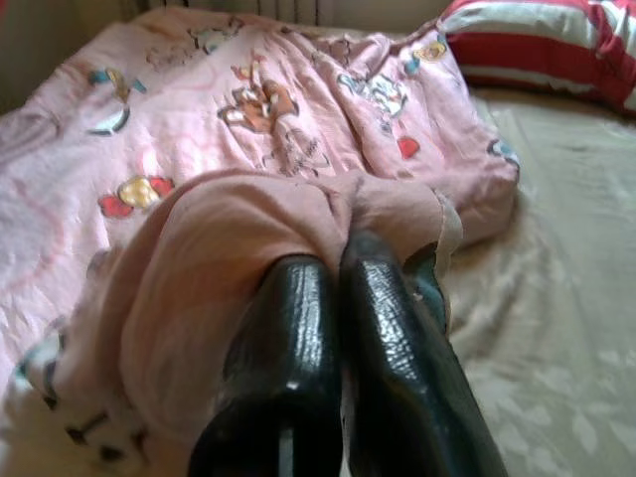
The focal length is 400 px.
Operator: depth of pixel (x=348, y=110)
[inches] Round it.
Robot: That's 30 inches.
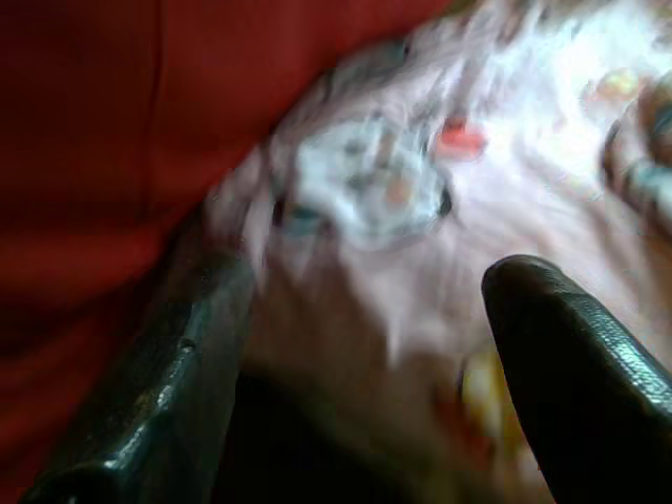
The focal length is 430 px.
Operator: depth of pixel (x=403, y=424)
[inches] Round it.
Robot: That's 11 inches.
